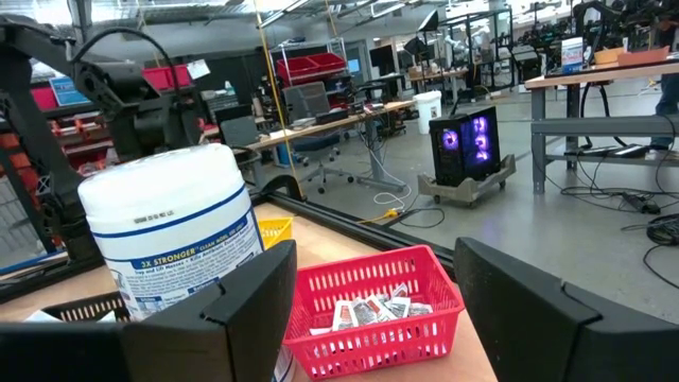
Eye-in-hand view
<question>Please say whether the white tub located at column 176, row 228 lies to the right of the robot's hand.</question>
<answer>No</answer>
<question>How far off is the red tray located at column 370, row 312 from the hand's fingertips in inches? Roughly is fine.</question>
<answer>About 9 inches</answer>
<question>distance from camera to the white tub located at column 176, row 228 in inches? Roughly is fine.</question>
<answer>About 7 inches</answer>
